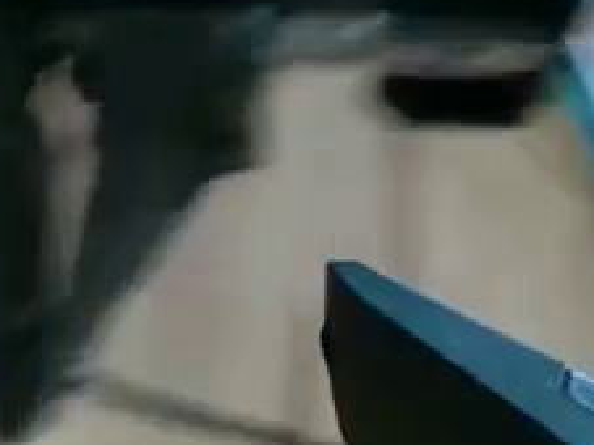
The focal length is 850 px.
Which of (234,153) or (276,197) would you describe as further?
(276,197)

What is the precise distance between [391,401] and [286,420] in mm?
118

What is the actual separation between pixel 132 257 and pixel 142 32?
4.3cm

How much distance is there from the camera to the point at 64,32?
14.7cm

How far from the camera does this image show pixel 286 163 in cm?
24.9

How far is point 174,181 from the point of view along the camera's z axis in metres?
0.161

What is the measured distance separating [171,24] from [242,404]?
102mm

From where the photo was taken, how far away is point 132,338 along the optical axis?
0.221 meters

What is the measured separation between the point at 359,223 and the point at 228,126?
8.1 cm

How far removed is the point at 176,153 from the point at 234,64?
0.066 ft

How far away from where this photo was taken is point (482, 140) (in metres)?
0.249

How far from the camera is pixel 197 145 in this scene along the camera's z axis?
0.159 metres

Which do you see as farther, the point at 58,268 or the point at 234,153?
the point at 234,153

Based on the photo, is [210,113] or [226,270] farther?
[226,270]

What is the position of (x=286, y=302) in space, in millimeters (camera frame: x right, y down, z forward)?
(-4, 20, 224)

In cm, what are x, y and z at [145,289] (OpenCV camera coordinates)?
(-4.1, 1.8, 22.9)

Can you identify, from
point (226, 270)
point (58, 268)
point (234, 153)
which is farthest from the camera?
point (226, 270)

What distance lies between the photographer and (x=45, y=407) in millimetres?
146

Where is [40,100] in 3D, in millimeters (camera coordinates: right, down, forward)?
(-47, -22, 150)

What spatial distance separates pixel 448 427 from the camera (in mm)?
83

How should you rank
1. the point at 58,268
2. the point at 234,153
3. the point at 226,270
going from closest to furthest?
the point at 58,268, the point at 234,153, the point at 226,270

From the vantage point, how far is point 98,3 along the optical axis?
147mm
